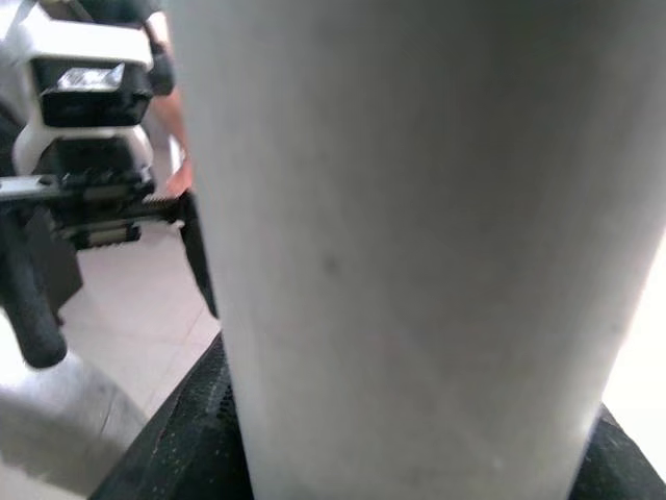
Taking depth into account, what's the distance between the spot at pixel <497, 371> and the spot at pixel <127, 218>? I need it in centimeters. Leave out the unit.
18.8

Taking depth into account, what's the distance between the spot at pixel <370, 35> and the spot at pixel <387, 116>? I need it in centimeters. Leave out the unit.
0.8

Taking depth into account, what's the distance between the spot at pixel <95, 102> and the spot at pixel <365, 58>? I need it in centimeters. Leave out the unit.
16.2

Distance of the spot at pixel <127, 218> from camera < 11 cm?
No

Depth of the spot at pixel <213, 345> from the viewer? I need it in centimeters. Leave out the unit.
7.7

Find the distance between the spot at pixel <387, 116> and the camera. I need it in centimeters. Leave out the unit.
4.3

